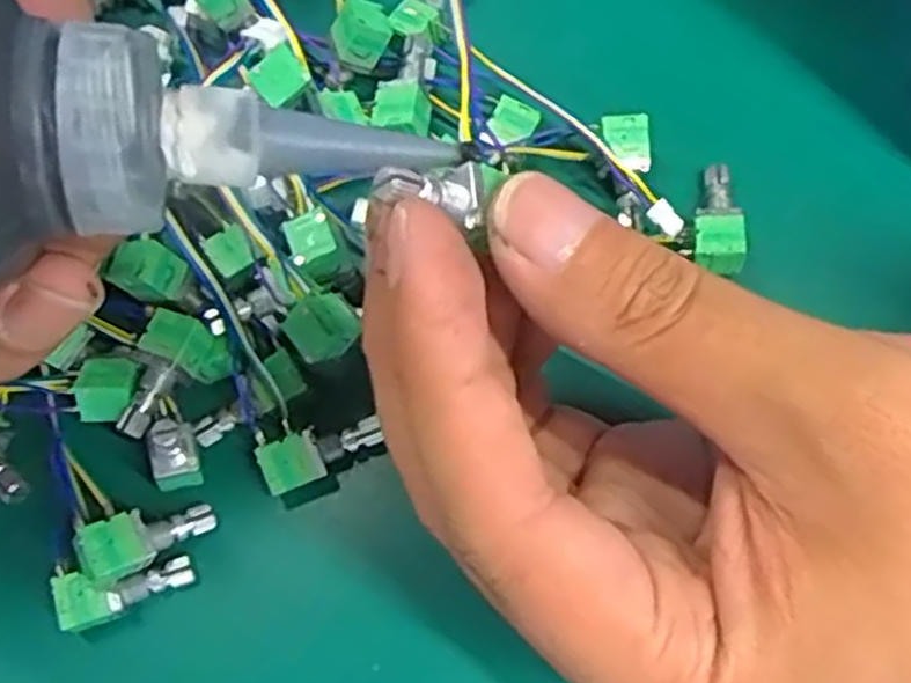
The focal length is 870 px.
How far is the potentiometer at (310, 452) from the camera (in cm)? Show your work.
Opposite edges: (262, 474), (380, 424)
Physical size ≈ 2.9 cm
Size in pixels = sqrt((380 - 262)^2 + (474 - 424)^2) = 128 px
Depth = focal length * physical size / size in pixels = 870 * 2.9 / 128 = 19.7 cm
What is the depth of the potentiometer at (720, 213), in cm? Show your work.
Opposite edges: (720, 164), (720, 274)
Physical size ≈ 2.7 cm
Size in pixels = 274 - 164 = 110 px
Depth = focal length * physical size / size in pixels = 870 * 2.7 / 110 = 21.4 cm
